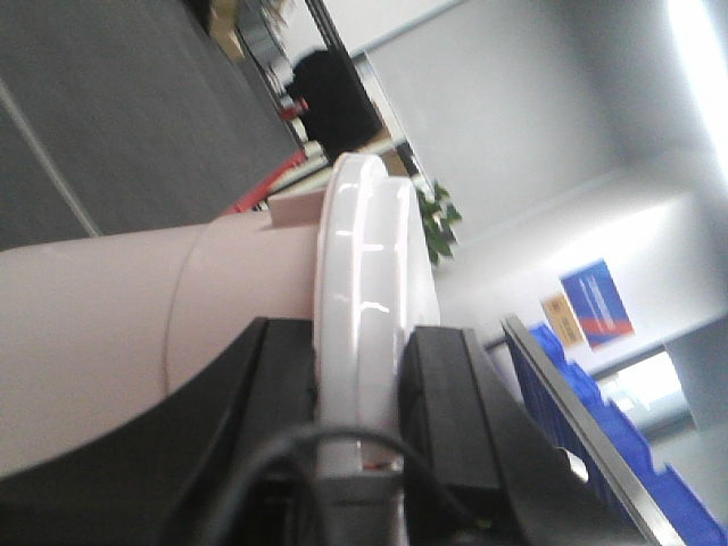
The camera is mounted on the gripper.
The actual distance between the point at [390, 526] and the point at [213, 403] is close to 0.04 m.
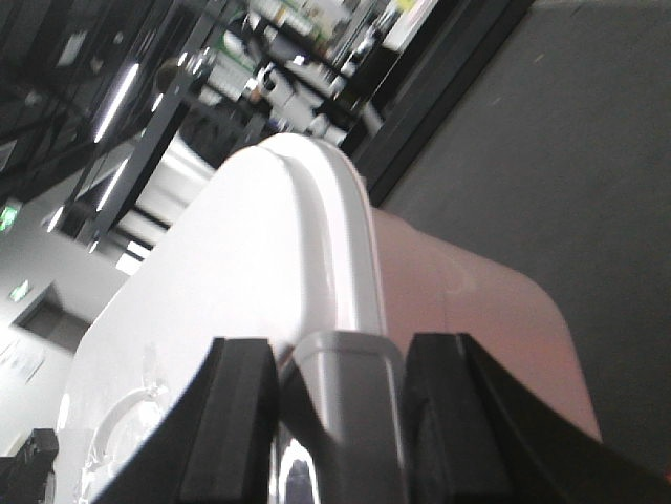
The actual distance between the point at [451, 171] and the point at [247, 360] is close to 0.76 m.
